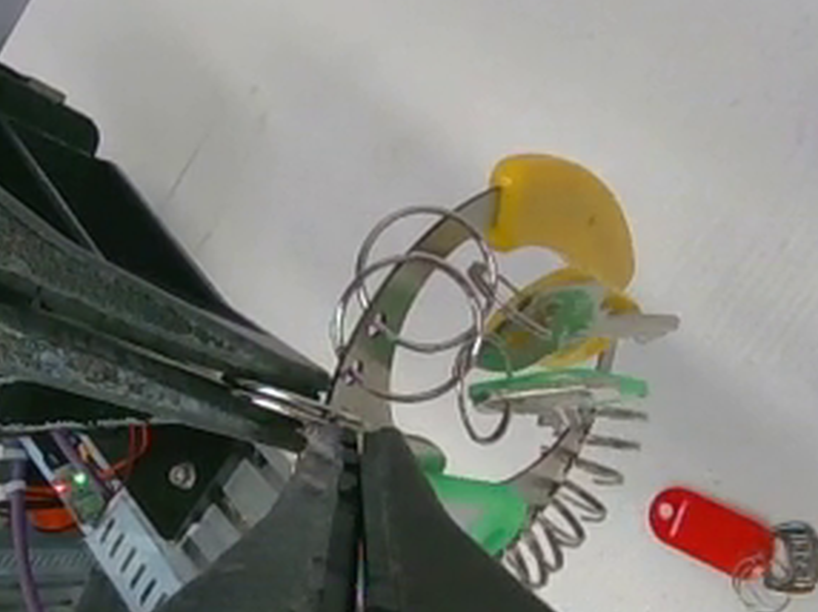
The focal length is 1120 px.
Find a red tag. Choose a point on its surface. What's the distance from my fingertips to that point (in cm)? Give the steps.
Where the fingertips would meet: pixel (362, 449), depth ≈ 14.9 cm
Red tag: pixel (696, 524), depth ≈ 40.9 cm
Forward = object depth − fingertip depth = 40.9 − 14.9 = 26.0 cm
Right of the fingertips ≈ 12.0 cm
Down from the fingertips ≈ 5.9 cm
Total distance = √(forward² + right² + down²) = √(26.0² + 12.0² + 5.9²) = 29.2 cm
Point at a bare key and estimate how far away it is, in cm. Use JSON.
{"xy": [805, 559], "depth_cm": 38.8}
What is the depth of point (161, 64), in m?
0.634
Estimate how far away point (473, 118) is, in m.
0.504
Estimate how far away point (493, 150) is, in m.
0.495
